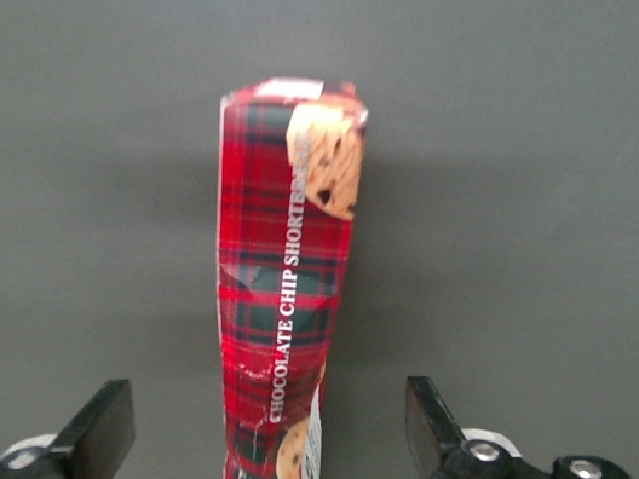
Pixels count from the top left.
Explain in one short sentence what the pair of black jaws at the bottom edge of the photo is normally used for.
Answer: They are used to grasp and hold objects.
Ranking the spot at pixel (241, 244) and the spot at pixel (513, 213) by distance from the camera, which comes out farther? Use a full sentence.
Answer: Of the two, the spot at pixel (241, 244) and the spot at pixel (513, 213), the farther is the spot at pixel (513, 213).
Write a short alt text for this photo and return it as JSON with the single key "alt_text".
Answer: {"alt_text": "A red plaid snack package stands out against a plain gray surface, with two dark gripper fingers at the bottom corners."}
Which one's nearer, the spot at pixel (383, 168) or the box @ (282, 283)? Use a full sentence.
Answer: For the spot at pixel (383, 168) versus the box @ (282, 283), closer to the camera is the box @ (282, 283).
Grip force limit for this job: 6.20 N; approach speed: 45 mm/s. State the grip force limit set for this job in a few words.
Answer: 6.20 N
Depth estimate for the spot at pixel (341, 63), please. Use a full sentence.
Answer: The spot at pixel (341, 63) appears at a camera distance of 0.222 meters.
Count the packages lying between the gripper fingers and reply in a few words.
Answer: One package.
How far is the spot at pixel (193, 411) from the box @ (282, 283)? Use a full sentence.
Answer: The spot at pixel (193, 411) and the box @ (282, 283) sit about 0.167 meters from each other.
